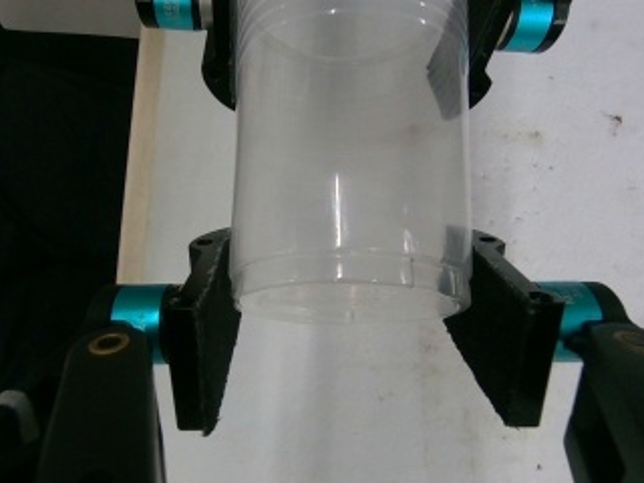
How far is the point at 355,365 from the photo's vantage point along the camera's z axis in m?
0.219

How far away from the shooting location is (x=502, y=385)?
0.267ft

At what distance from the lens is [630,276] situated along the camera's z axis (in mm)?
242

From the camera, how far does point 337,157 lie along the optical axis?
76 millimetres

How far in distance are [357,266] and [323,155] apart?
0.066ft

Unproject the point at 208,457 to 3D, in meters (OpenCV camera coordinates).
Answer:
(-0.054, 0.103, 0.204)

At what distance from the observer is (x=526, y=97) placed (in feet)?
0.839

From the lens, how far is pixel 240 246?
83 millimetres

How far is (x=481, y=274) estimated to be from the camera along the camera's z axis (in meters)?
0.087

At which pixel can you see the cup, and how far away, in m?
[353,182], 0.076 m

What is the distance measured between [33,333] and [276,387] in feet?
0.752

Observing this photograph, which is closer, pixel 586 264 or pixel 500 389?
pixel 500 389

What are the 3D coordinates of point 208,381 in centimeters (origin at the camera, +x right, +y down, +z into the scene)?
(-2.1, 2.5, 7.8)

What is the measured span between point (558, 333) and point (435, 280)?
0.068 ft

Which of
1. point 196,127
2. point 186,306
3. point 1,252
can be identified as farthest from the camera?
point 1,252

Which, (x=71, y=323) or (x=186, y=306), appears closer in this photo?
(x=186, y=306)

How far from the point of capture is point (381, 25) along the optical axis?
0.077 meters
